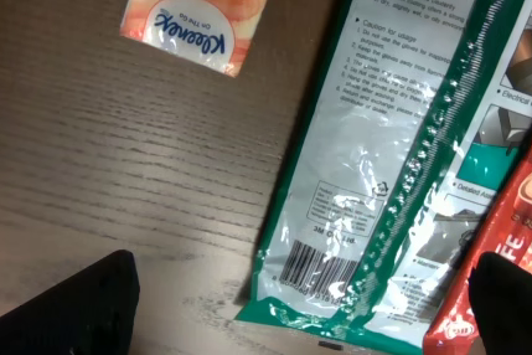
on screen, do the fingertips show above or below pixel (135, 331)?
above
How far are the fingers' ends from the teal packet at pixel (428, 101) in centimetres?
11.9 centimetres
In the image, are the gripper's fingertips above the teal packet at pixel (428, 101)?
no
